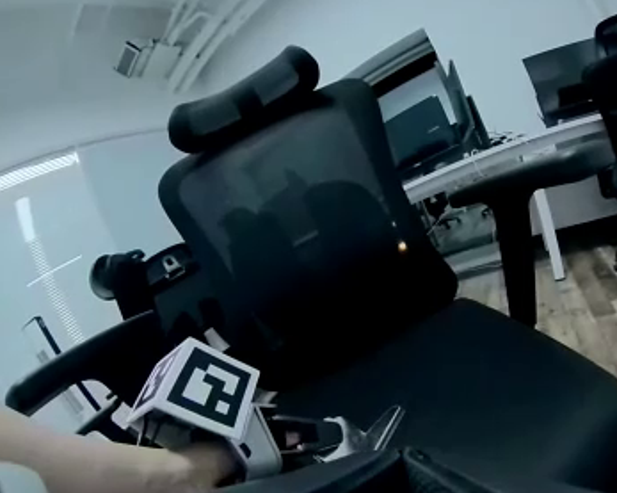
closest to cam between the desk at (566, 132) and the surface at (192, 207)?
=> surface at (192, 207)
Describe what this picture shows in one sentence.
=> A tilted view of an office shows a black mesh-backed chair with a headrest, an arm and a device bearing a black-and-white square marker in front of it, and white desks with monitors behind.
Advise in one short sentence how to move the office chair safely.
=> Hold it firmly by the frame or armrests and roll it slowly, keeping clear of nearby furniture.
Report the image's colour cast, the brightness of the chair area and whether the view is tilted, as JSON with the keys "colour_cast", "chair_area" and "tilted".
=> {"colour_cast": "cool blue-green", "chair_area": "dark", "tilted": true}
